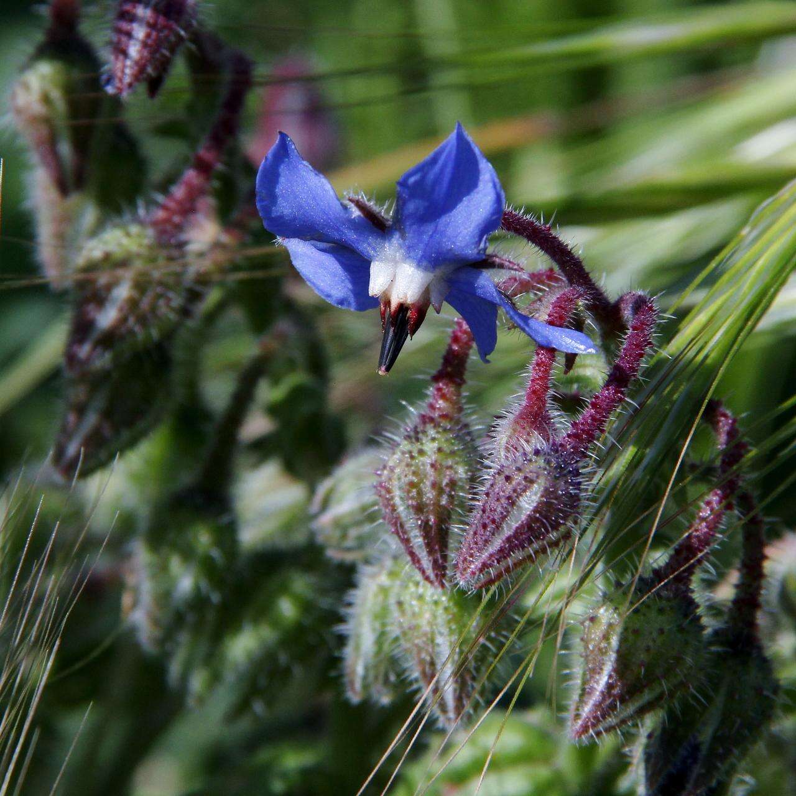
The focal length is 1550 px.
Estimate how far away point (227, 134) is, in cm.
14.1
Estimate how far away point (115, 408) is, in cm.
14.2
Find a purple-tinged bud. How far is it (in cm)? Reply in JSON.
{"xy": [433, 468], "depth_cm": 11.4}
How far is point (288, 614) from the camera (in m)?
0.15
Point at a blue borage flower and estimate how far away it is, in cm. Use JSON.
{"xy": [400, 244], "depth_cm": 10.7}
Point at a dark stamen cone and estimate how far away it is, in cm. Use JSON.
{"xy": [393, 338], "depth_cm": 11.1}
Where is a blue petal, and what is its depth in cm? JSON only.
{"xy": [525, 323], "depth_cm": 10.1}
